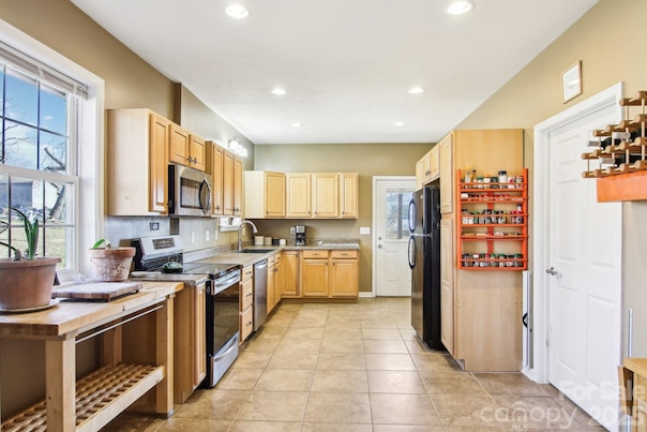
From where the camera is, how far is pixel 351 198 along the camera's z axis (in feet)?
19.0

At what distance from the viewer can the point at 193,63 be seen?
305 cm

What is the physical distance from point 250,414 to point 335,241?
3.86 meters

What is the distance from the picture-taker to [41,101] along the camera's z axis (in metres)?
2.16

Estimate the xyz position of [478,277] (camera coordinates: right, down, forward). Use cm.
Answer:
(134, 53, 302)

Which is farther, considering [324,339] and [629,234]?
[324,339]

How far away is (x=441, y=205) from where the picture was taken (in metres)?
3.39

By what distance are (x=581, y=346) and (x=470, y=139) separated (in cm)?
176

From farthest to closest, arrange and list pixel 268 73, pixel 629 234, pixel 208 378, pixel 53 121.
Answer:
1. pixel 268 73
2. pixel 208 378
3. pixel 53 121
4. pixel 629 234

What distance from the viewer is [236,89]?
3.65m

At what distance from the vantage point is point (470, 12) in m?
2.26

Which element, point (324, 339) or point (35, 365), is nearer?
point (35, 365)

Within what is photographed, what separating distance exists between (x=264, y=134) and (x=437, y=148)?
297cm

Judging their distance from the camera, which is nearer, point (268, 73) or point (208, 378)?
point (208, 378)

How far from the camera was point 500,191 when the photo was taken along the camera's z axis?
296 cm

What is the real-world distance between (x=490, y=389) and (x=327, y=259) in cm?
316

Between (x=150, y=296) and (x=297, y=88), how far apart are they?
247 cm

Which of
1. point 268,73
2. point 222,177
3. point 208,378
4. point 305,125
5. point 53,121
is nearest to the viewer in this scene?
point 53,121

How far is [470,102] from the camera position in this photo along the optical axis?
13.0ft

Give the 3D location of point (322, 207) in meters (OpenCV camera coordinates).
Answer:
(-0.01, -0.14, 5.79)

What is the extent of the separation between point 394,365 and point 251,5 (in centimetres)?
306

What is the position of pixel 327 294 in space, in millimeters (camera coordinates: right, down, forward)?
(59, 1230, 5535)

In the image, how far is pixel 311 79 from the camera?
3378 millimetres
